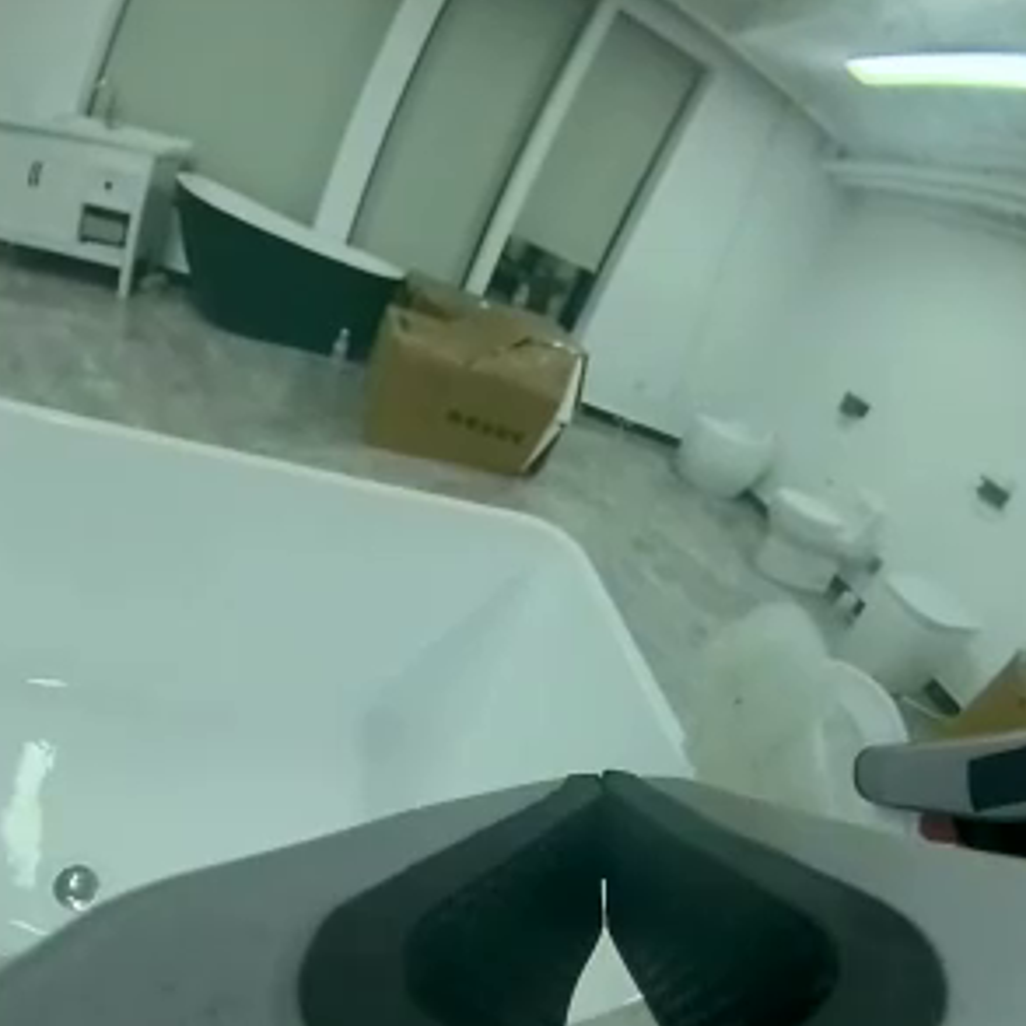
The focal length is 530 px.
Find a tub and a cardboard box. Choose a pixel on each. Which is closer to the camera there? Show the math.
Tub: at (127, 656), depth ≈ 68.6 cm
Cardboard box: at (470, 379), depth ≈ 205.4 cm
Depths: 68.6 < 205.4
Answer: tub
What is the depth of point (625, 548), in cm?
233.3
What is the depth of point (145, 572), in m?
0.657
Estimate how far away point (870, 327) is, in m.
3.367
